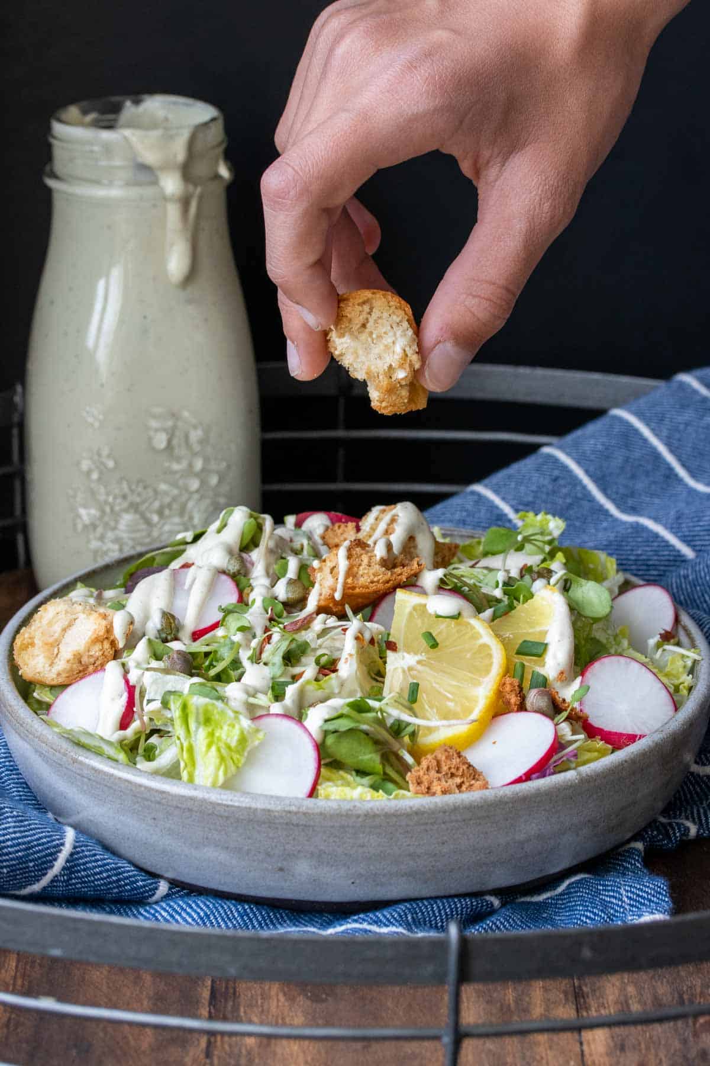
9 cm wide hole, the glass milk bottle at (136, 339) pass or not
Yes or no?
Yes.
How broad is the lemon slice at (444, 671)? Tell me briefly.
The real width of the lemon slice at (444, 671) is roughly 4.2 cm.
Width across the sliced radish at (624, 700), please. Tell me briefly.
The width of the sliced radish at (624, 700) is 2.4 cm.
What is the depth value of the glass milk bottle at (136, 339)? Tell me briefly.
The glass milk bottle at (136, 339) sits 61.9 cm from the camera.
